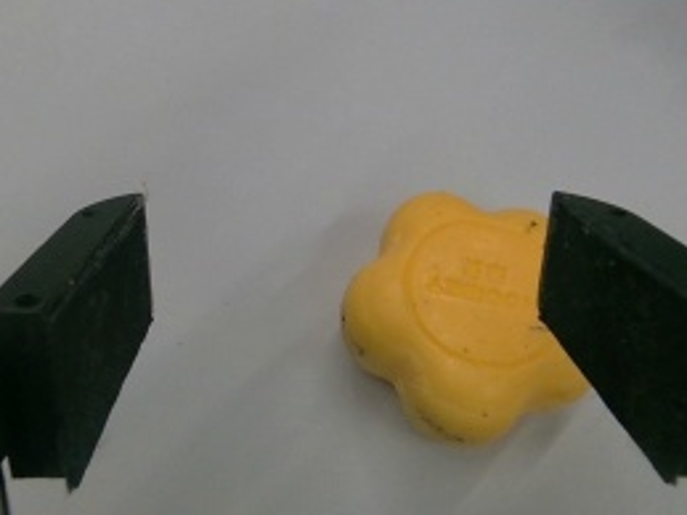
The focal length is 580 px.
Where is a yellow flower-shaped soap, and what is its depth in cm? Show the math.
Pixel: (454, 322)
Edges: (424, 196), (487, 443)
Span in the image = √((487 − 424)² + (443 − 196)²) = 255 px
Physical span ≈ 6.4 cm
Depth = focal length × physical span ÷ span in the image = 580 × 6.4 ÷ 255 = 14.6 cm
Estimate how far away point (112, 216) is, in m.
0.091
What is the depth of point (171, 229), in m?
0.190
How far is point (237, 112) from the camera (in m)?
0.215
